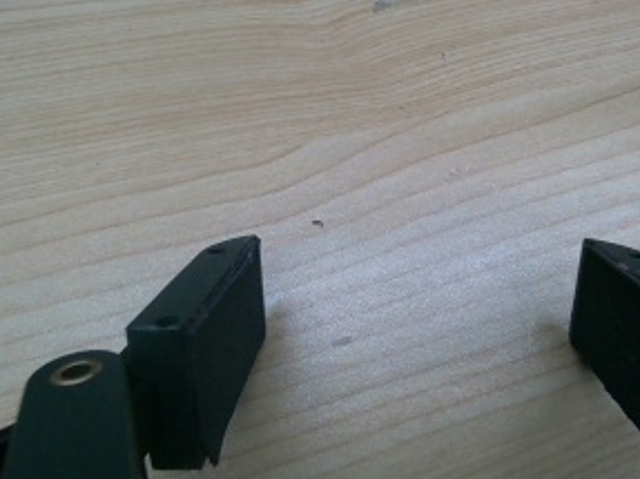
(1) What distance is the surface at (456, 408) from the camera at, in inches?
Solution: Approximately 3.7 inches.
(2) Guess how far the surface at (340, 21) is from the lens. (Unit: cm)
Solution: 15.6 centimeters from the camera.
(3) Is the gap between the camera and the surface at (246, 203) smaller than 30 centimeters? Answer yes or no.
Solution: yes
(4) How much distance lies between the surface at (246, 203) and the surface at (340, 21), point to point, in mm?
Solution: Roughly 74 millimeters in a straight line.
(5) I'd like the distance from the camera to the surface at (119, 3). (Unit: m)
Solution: Maybe 0.168 meters.
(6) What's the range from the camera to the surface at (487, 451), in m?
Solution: Roughly 0.090 meters from the viewpoint.
